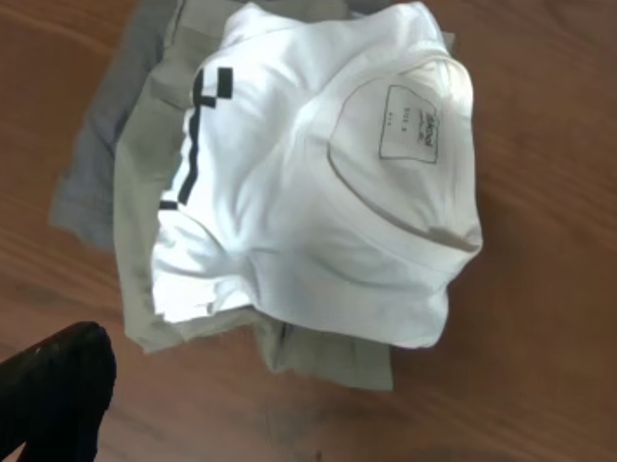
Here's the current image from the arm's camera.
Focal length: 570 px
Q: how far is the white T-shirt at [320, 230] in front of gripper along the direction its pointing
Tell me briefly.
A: It's 22.9cm.
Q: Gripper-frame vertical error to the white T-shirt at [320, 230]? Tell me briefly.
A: You'd move 13.2cm down.
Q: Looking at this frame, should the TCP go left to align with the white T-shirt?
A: yep
